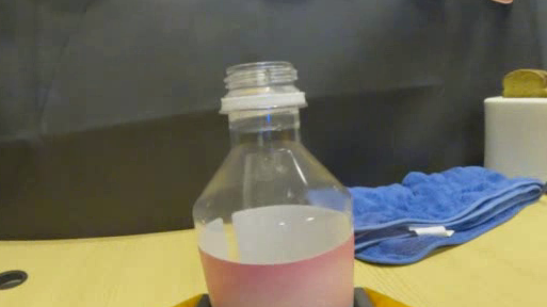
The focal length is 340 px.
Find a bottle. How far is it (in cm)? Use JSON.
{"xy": [271, 210], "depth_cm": 10.2}
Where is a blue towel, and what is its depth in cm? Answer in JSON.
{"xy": [466, 199], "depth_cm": 39.4}
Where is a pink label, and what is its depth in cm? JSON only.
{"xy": [276, 301], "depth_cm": 10.1}
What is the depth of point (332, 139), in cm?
48.5
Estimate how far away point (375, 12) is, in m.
0.48
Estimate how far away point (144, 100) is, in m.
0.42
